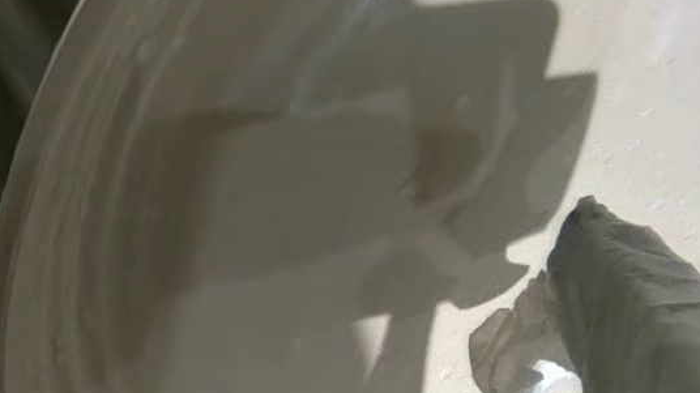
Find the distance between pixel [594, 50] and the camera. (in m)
Approximately 0.162 m.
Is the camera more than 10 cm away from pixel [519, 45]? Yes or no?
Yes.
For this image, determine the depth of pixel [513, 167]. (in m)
Approximately 0.165 m.
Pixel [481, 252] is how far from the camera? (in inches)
Approximately 6.7 in.
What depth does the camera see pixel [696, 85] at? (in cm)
Approximately 17.5 cm.
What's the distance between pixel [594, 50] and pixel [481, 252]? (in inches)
Approximately 1.6 in.
